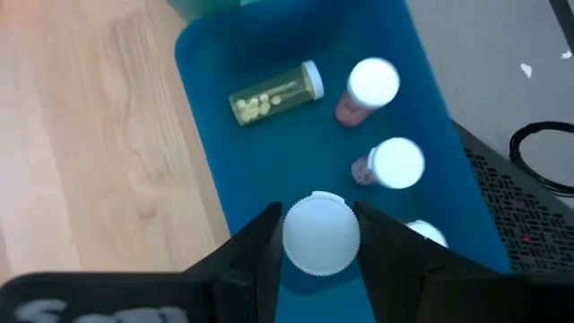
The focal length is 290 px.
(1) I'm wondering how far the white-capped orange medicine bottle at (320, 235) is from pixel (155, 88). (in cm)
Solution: 18.1 centimeters
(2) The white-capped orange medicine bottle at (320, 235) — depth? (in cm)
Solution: 9.6 centimeters
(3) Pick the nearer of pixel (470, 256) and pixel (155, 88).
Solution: Pixel (470, 256)
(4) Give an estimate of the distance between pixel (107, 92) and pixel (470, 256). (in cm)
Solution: 26.0 centimeters
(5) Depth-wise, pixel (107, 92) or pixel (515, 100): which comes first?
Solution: Pixel (107, 92)
